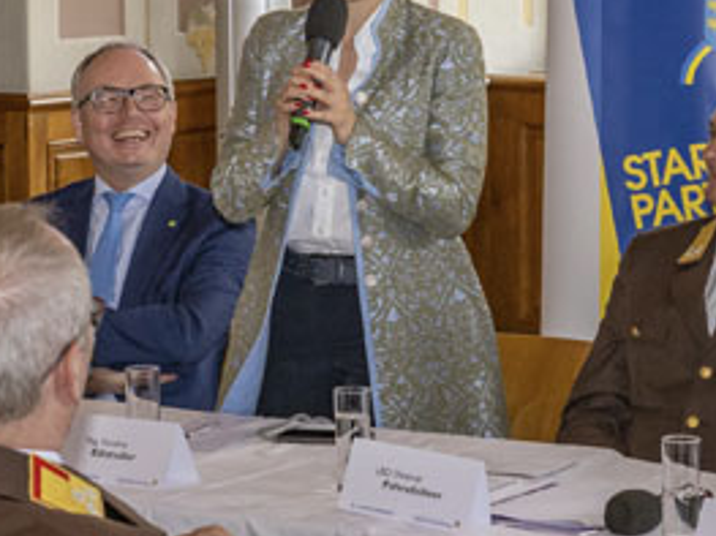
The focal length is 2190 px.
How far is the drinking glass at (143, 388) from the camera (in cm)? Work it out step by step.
Opposite edges: (144, 364), (143, 419)
True size ≈ 8.5 cm
Size in pixels = sqrt((144 - 143)^2 + (419 - 364)^2) = 55 px
Depth = focal length * true size / size in pixels = 2190 * 8.5 / 55 = 338.5 cm
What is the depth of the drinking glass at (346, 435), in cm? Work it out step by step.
Opposite edges: (337, 387), (340, 493)
True size ≈ 15.2 cm
Size in pixels = sqrt((340 - 337)^2 + (493 - 387)^2) = 106 px
Depth = focal length * true size / size in pixels = 2190 * 15.2 / 106 = 314.0 cm
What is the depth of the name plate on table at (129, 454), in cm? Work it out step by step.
Opposite edges: (74, 461), (197, 468)
True size ≈ 17.9 cm
Size in pixels = sqrt((197 - 74)^2 + (468 - 461)^2) = 123 px
Depth = focal length * true size / size in pixels = 2190 * 17.9 / 123 = 318.7 cm
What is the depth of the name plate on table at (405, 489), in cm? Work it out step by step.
Opposite edges: (343, 472), (489, 499)
True size ≈ 19.9 cm
Size in pixels = sqrt((489 - 343)^2 + (499 - 472)^2) = 148 px
Depth = focal length * true size / size in pixels = 2190 * 19.9 / 148 = 294.5 cm
